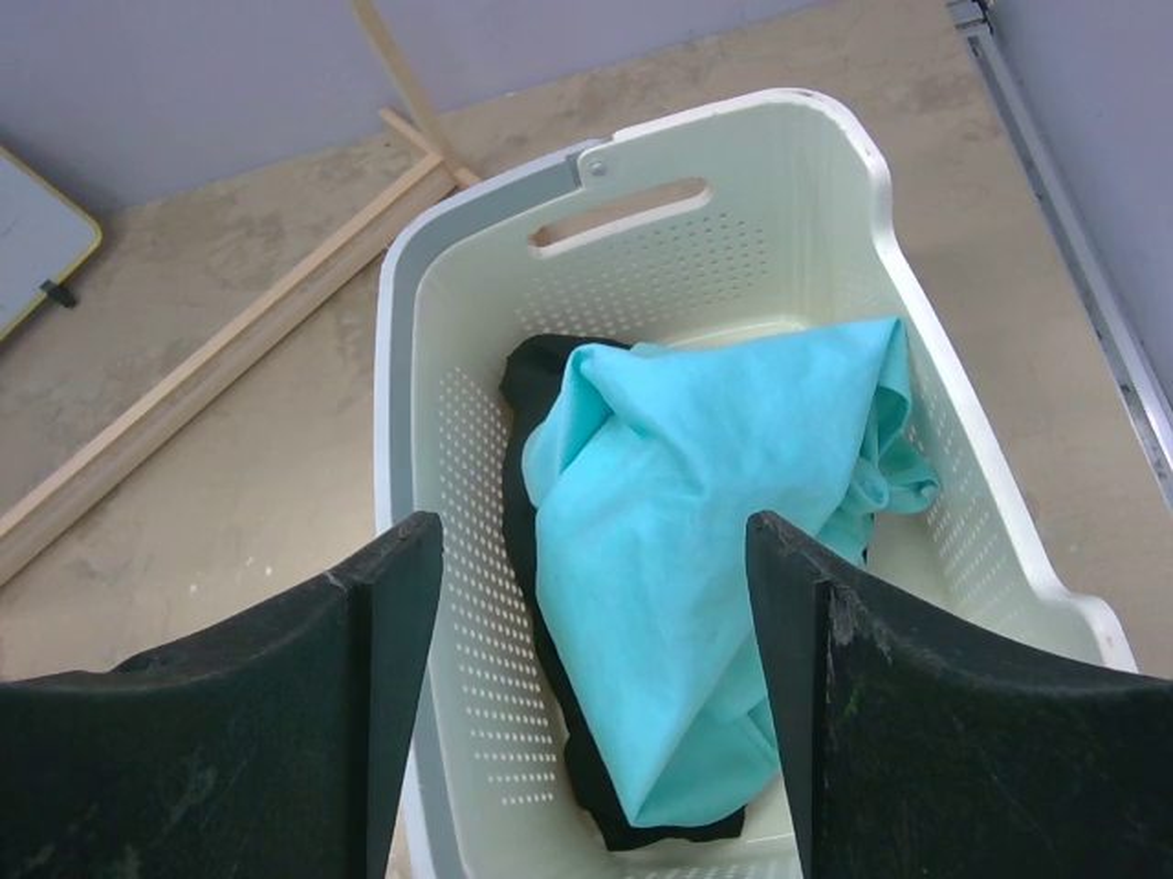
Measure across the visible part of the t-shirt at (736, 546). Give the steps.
Actual size ≈ 23.9 cm
Edges: (720, 348), (758, 791)
Size in pixels = √((758 - 720)² + (791 - 348)²) = 445 px
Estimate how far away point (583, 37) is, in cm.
68.4
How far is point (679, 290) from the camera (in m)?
0.492
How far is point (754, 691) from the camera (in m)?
0.375
